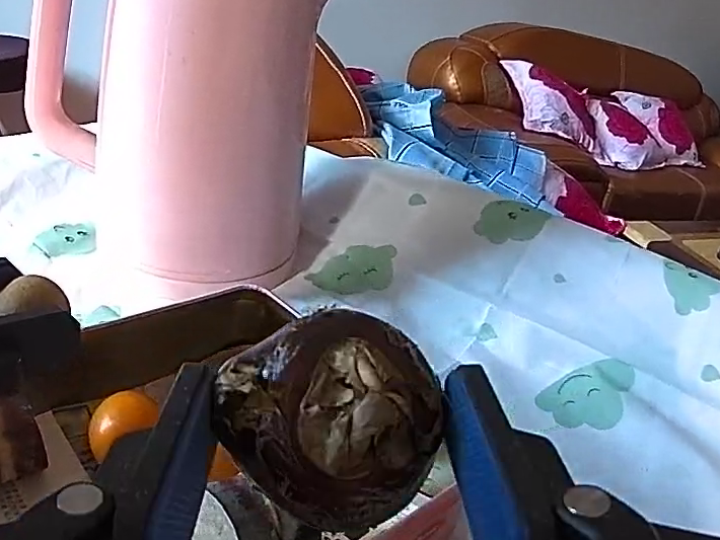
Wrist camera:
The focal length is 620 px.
The width across the larger dark brown fruit at column 329, row 410 works out to thirty-nine millimetres.
From the viewpoint of this photo, the larger dark brown fruit at column 329, row 410 is one hundred five millimetres away.
